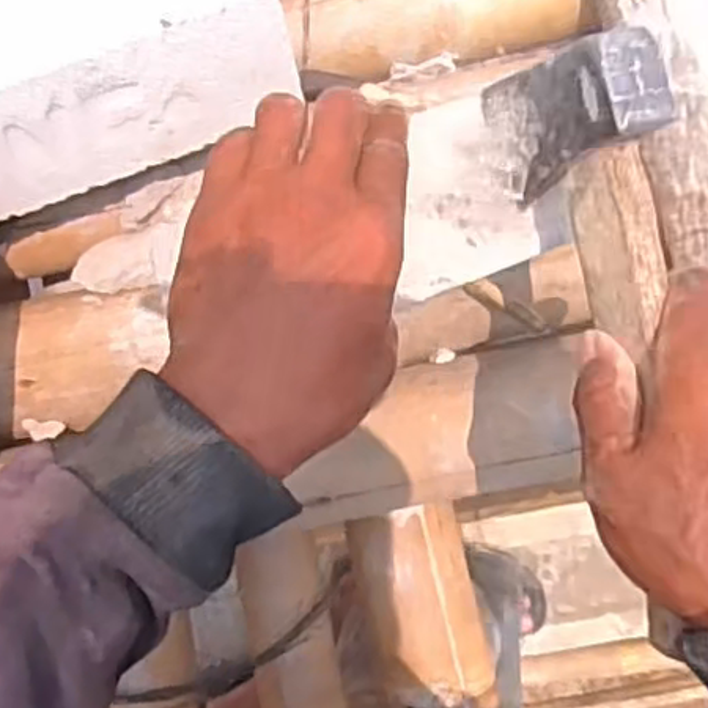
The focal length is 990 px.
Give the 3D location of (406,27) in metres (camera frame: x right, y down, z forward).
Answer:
(0.029, -0.179, 0.533)

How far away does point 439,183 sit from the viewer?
40.2cm

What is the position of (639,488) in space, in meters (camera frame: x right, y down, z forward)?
(0.092, 0.043, 0.334)

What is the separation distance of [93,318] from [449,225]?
0.708 feet

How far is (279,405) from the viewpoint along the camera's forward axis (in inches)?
12.73

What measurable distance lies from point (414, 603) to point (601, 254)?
0.960ft

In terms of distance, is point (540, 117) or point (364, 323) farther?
point (540, 117)

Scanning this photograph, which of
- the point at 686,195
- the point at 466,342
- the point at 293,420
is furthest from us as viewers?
the point at 466,342

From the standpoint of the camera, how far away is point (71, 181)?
46.5 centimetres

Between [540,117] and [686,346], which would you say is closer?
[686,346]

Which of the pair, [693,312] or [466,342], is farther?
[466,342]

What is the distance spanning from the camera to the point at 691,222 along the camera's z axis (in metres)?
0.489

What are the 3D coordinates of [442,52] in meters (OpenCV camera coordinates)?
(0.049, -0.166, 0.537)

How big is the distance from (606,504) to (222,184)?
172 mm

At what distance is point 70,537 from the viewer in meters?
0.298

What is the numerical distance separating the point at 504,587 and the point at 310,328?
48.8cm

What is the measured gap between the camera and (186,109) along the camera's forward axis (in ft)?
1.492

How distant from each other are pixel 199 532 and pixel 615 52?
210mm

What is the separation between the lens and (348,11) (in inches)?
20.97

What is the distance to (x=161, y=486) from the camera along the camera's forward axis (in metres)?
0.300

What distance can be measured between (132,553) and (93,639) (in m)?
0.029

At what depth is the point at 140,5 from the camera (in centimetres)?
43.2

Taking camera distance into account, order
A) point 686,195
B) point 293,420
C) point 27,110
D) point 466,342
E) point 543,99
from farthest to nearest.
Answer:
point 466,342, point 686,195, point 27,110, point 543,99, point 293,420
